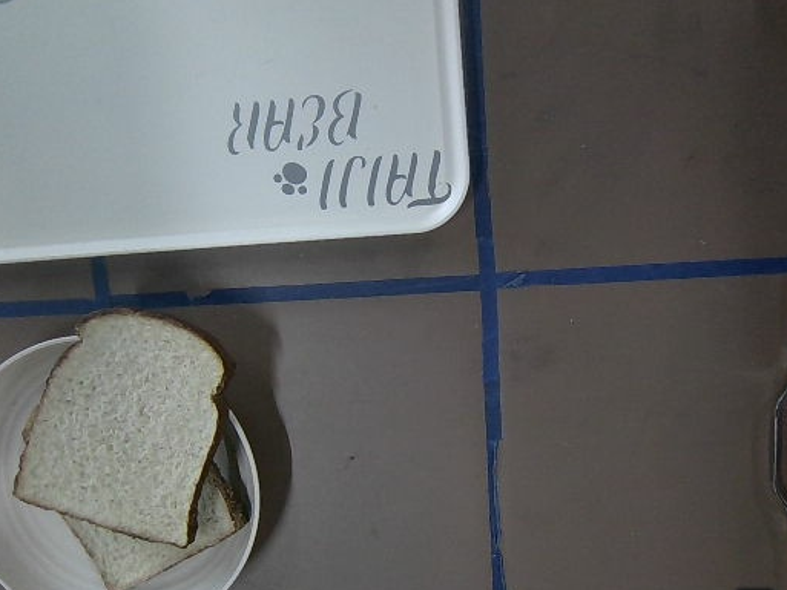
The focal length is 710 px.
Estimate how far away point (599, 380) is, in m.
0.45
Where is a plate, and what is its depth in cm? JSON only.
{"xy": [25, 544], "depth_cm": 47.4}
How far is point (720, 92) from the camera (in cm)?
41.5
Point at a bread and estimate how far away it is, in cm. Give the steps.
Position in the image: (121, 437)
Endpoints: (98, 525), (153, 315)
Apparent size = √((153 - 98)² + (525 - 315)²) = 217 px
Physical size ≈ 13.5 cm
Distance from the camera = focal length × physical size / apparent size = 710 × 13.5 / 217 = 44.2 cm
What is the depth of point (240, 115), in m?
0.43
